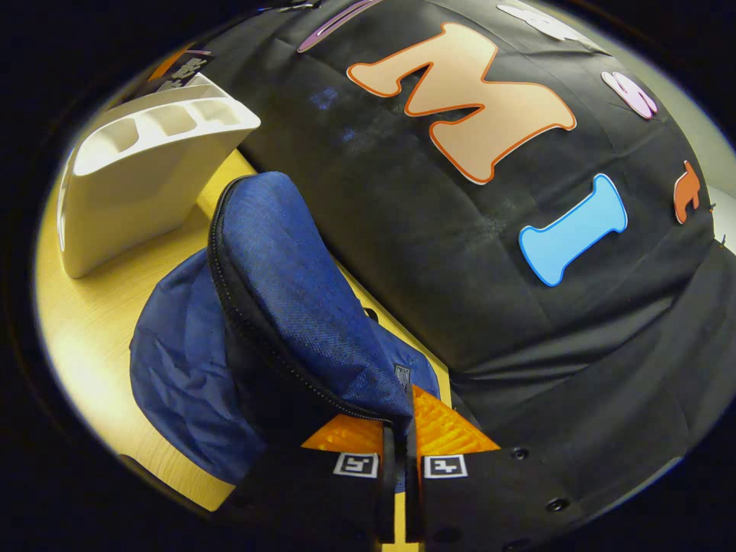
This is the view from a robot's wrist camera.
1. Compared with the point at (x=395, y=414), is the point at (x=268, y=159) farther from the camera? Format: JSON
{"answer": true}
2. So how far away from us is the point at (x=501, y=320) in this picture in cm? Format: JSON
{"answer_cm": 49.4}
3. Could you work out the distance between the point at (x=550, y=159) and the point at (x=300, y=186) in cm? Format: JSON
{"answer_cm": 51.3}
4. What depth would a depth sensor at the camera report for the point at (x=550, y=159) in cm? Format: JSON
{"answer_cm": 31.0}
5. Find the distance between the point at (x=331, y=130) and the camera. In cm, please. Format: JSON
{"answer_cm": 41.3}
